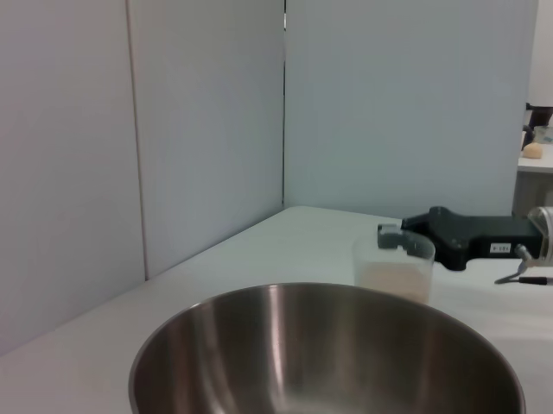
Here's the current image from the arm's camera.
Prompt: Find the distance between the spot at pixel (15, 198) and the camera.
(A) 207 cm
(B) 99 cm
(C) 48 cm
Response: (C)

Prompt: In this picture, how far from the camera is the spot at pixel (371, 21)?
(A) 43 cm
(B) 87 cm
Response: (B)

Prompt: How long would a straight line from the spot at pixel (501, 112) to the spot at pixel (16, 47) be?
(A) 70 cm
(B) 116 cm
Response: (A)

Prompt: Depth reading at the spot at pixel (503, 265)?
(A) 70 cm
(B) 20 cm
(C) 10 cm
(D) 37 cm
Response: (A)

